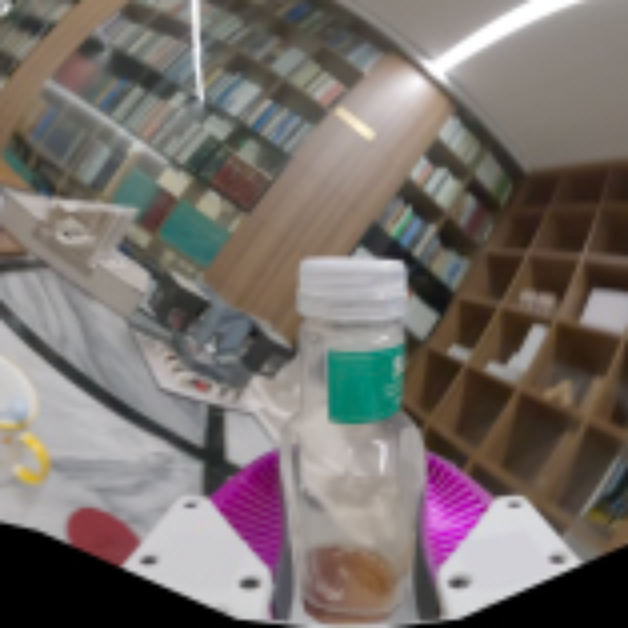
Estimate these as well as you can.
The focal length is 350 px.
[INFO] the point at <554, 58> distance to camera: 5ft
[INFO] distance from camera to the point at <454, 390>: 7ft
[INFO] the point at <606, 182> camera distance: 6ft
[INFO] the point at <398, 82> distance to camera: 8ft
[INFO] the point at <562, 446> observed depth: 6ft
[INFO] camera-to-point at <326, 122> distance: 8ft
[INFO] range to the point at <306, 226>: 8ft
